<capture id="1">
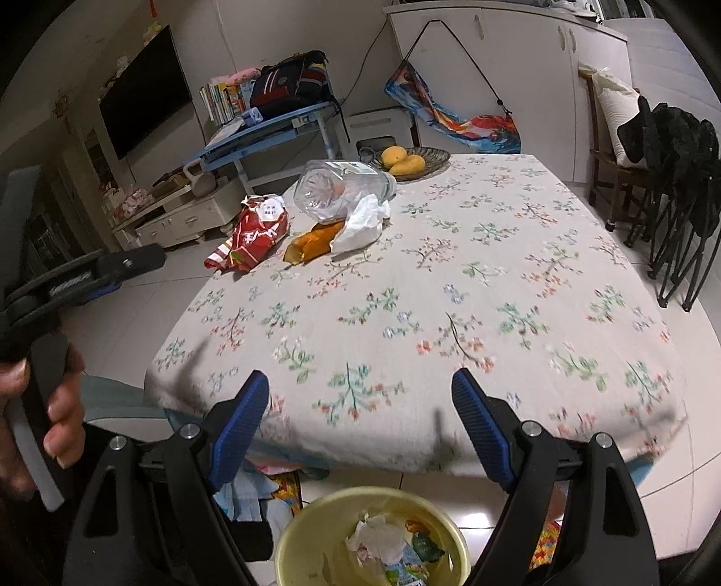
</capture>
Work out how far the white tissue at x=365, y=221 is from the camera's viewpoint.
About 26.9cm.
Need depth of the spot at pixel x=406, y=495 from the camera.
The camera is 24.3cm from the spot at pixel x=406, y=495.
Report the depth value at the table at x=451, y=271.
I'd estimate 23.1cm.
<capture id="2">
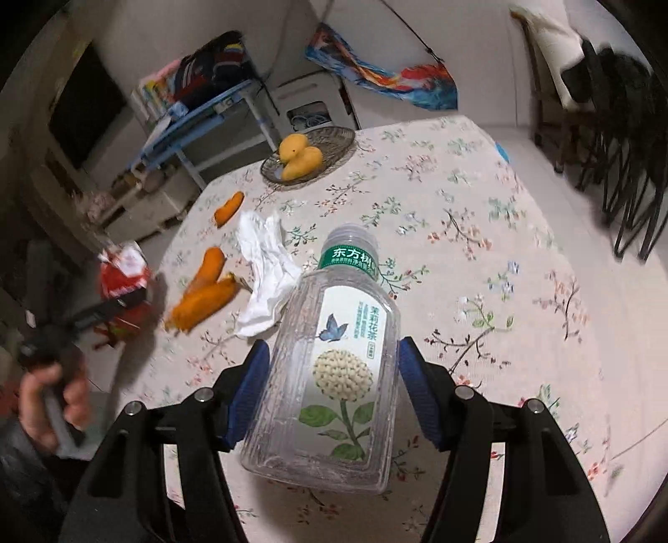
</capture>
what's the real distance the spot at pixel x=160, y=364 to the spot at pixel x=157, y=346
Around 2.8cm.
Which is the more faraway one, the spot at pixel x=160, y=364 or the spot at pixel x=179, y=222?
I'd go with the spot at pixel x=179, y=222.
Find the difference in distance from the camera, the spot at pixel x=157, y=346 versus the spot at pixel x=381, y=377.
13.8cm.
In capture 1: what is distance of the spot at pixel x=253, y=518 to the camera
30.2cm or so.
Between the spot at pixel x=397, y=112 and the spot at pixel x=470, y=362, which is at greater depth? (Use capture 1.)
The farther one is the spot at pixel x=397, y=112.
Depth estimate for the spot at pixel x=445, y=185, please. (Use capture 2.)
It's roughly 22.8cm from the lens.
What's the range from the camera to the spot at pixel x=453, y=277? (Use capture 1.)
Around 22.3cm.
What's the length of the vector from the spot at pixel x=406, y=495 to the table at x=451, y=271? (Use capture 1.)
Roughly 23.7cm in a straight line.
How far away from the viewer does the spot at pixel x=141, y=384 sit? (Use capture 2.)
About 21.0cm from the camera.
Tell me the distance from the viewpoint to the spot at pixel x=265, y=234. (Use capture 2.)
I'd estimate 24.2cm.
